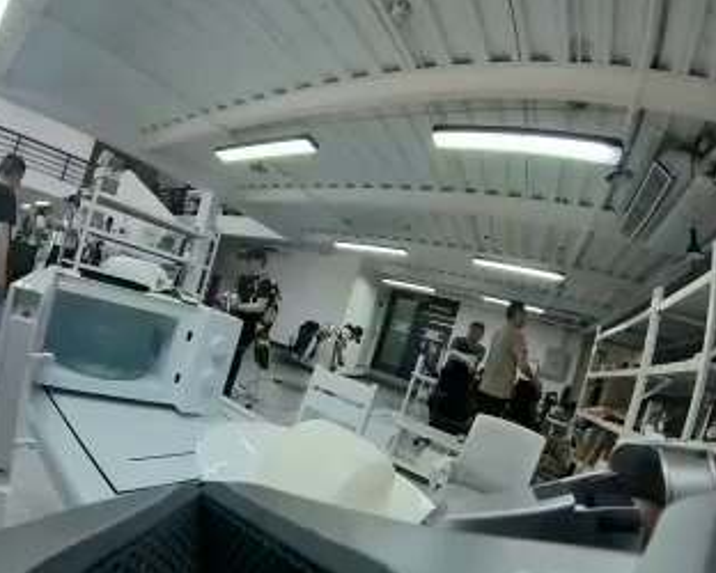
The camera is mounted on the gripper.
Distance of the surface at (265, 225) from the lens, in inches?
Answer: 213.8 inches.
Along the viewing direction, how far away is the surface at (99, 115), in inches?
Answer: It's 117.9 inches away.
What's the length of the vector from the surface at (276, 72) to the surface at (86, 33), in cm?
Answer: My estimate is 152.2 centimeters.
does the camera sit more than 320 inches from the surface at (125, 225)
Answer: no
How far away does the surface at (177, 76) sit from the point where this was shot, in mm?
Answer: Maybe 2502 millimeters.
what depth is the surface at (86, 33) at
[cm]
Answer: 178.4 centimeters from the camera.
